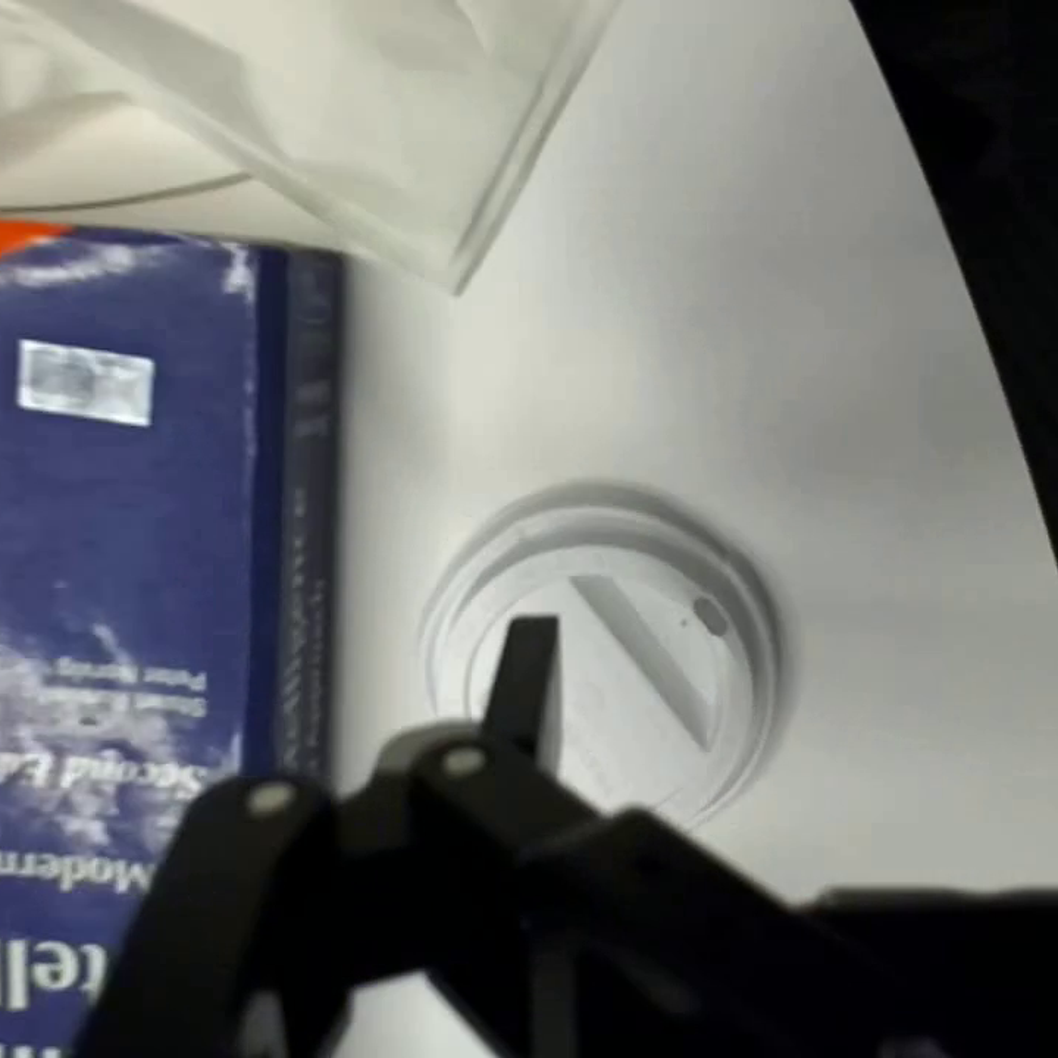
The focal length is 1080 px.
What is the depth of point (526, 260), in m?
0.25
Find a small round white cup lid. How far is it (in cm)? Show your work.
Location: (651, 660)
Endpoints: (461, 555), (768, 735)
Span in the image = √((768 - 461)² + (735 - 555)²) = 356 px
Physical span ≈ 8.9 cm
Depth = focal length × physical span / span in the image = 1080 × 8.9 / 356 = 27.0 cm
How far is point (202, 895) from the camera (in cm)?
9.4
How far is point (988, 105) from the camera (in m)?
0.96
